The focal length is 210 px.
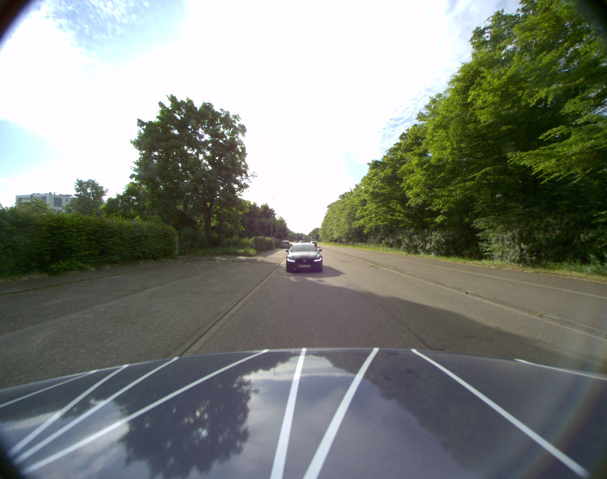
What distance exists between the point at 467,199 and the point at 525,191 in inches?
96.0

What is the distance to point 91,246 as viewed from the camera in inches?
345

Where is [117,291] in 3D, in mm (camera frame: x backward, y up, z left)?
(-6524, -1514, 5738)

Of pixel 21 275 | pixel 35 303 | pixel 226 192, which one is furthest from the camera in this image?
pixel 226 192

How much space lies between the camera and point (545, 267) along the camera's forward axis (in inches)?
362

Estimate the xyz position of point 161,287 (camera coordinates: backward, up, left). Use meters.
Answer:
(-7.26, -1.54, 4.90)

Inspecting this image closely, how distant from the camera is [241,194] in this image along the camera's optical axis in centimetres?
2495

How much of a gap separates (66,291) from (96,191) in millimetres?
91977

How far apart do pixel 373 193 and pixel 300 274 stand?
556 inches

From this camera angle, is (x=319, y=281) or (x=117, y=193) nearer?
(x=319, y=281)

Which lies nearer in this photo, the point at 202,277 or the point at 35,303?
the point at 35,303

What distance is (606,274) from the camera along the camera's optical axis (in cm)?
723

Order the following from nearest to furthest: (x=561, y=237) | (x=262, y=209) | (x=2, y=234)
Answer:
1. (x=2, y=234)
2. (x=561, y=237)
3. (x=262, y=209)

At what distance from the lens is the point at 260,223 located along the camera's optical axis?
63.0m

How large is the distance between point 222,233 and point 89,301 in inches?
688

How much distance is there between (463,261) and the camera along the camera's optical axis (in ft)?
50.4

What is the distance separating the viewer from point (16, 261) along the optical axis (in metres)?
6.56

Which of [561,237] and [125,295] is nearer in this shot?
[125,295]

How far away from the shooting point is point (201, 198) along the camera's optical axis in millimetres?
17067

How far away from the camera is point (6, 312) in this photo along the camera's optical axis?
453 centimetres

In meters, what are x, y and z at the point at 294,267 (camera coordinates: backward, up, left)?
(-10.35, -1.25, 0.51)

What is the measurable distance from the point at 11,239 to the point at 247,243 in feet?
51.7

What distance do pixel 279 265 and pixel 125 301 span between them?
988 cm
